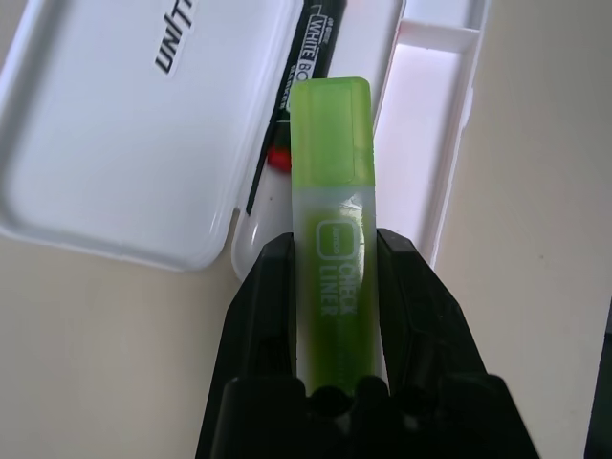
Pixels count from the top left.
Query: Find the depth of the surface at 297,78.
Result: 17.1 centimetres
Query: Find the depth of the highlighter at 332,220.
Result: 10.5 centimetres
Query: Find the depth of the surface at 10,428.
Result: 17.0 centimetres
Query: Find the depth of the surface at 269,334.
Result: 7.7 centimetres
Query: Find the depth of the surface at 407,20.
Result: 18.4 centimetres
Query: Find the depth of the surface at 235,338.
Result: 7.7 centimetres
